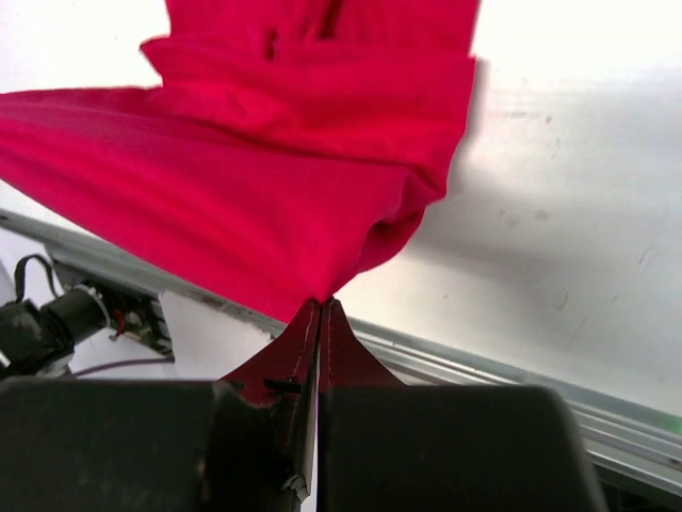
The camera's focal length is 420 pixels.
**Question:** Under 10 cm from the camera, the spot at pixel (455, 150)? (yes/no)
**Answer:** No.

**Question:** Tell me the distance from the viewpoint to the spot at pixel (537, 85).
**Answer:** The z-distance from the camera to the spot at pixel (537, 85) is 18.9 cm.

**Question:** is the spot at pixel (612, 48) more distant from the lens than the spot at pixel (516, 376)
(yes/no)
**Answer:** No.

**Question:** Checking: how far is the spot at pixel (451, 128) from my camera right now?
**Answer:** The distance from the camera to the spot at pixel (451, 128) comes out to 20.8 cm.

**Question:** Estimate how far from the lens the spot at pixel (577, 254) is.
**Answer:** The distance between the lens and the spot at pixel (577, 254) is 21.4 cm.

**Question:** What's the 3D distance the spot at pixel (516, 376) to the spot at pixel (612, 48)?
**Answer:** The direct distance between the spot at pixel (516, 376) and the spot at pixel (612, 48) works out to 18.9 cm.

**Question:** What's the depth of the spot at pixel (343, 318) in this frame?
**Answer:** The camera is separated from the spot at pixel (343, 318) by 12.1 cm.

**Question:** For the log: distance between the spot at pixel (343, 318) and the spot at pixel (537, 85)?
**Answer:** The real-world distance between the spot at pixel (343, 318) and the spot at pixel (537, 85) is approximately 14.9 cm.

